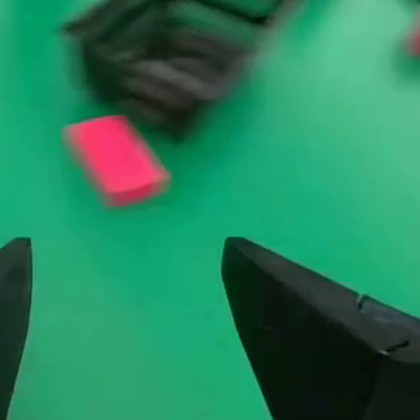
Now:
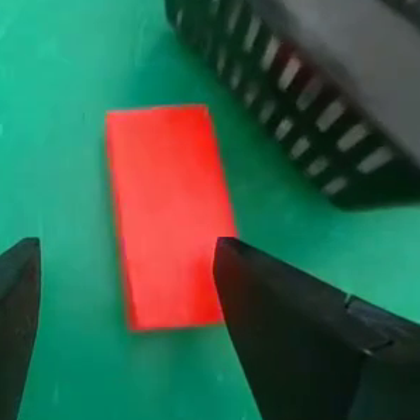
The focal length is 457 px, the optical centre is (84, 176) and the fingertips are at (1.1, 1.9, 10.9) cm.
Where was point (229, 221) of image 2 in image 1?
[147, 151]
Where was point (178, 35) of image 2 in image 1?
[97, 93]
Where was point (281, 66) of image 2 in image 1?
[144, 85]
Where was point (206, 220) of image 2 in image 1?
[135, 153]
